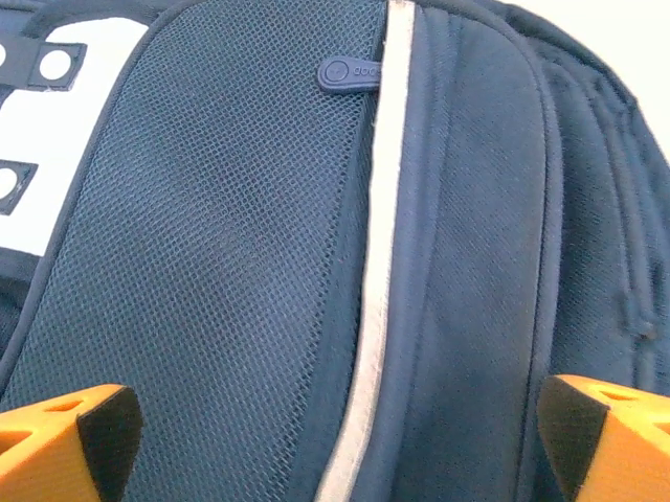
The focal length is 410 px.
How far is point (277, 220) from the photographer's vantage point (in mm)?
121

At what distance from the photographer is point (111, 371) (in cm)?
11.6

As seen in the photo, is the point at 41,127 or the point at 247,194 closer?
the point at 247,194

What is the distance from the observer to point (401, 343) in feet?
0.338

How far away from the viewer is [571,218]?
0.122m

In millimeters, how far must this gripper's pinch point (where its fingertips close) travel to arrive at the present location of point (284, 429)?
20

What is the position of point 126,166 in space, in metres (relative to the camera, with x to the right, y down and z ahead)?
(-0.068, -0.027, 0.135)

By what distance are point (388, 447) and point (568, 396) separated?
0.138ft

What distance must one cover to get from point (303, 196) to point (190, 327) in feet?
0.164

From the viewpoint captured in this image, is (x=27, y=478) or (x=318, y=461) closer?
(x=27, y=478)

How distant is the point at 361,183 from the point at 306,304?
0.126ft

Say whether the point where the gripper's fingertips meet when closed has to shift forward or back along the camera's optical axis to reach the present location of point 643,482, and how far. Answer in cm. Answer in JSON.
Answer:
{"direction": "back", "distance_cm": 3.0}

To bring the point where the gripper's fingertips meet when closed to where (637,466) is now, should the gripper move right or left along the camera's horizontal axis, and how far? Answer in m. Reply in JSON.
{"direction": "right", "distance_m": 0.048}

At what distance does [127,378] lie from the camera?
0.375 feet

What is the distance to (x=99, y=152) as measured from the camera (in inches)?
5.43

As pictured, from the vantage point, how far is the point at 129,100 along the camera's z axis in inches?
5.60

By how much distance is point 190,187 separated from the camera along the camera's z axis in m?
0.128

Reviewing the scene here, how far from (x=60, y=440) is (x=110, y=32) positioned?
0.175 m

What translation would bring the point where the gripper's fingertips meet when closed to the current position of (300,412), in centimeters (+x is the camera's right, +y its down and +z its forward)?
(-0.8, 0.8, 1.1)

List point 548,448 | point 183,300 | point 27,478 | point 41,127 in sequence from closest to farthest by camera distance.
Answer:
point 27,478
point 548,448
point 183,300
point 41,127

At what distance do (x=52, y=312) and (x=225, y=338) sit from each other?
0.057 meters

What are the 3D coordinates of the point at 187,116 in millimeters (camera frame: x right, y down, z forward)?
(-48, -44, 136)

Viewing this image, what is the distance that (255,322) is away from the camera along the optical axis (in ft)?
0.370

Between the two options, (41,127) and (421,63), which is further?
(41,127)

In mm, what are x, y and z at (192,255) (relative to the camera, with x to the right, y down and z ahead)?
(-41, 2, 122)

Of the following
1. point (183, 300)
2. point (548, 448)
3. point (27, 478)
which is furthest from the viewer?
point (183, 300)
